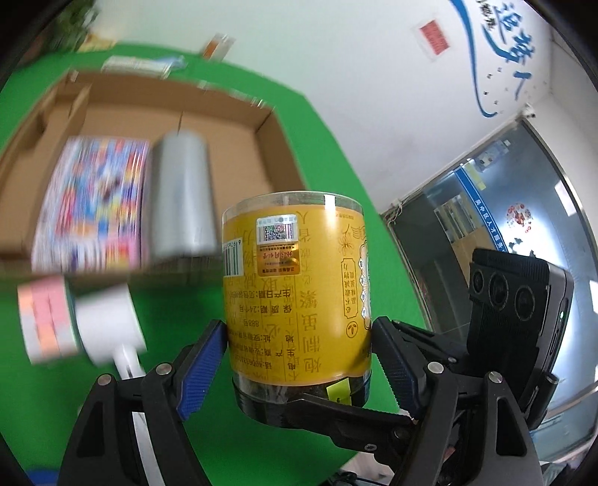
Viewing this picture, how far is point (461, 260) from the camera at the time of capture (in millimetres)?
2079

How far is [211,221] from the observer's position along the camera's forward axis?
0.710ft

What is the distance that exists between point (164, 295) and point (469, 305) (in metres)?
2.756

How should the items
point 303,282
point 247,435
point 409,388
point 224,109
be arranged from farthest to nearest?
point 224,109
point 247,435
point 303,282
point 409,388

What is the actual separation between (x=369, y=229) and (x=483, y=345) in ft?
1.801

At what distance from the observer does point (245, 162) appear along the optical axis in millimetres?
401

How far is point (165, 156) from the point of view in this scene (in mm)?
211

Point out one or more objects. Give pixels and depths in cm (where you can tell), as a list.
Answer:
- green table [318,157]: 63.3 cm
- pastel cube [45,314]
- cardboard box [269,112]: 42.8 cm
- silver cylinder [183,198]: 19.9 cm
- yellow-labelled clear jar [295,292]
- colourful flat pack [93,202]

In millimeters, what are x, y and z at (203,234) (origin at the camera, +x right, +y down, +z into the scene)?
(-89, -23, 200)

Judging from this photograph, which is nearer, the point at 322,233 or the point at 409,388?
the point at 409,388

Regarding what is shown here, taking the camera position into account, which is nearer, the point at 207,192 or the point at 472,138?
the point at 207,192

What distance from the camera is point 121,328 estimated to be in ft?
0.462

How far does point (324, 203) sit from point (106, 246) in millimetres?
216

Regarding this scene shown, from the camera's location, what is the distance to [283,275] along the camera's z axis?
0.321ft

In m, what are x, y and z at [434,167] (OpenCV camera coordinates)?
(1.411, -0.957, 1.976)

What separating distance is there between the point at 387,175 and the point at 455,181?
0.973m

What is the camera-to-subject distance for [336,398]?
9.4 centimetres

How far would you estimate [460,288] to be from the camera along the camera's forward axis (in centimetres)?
209.5
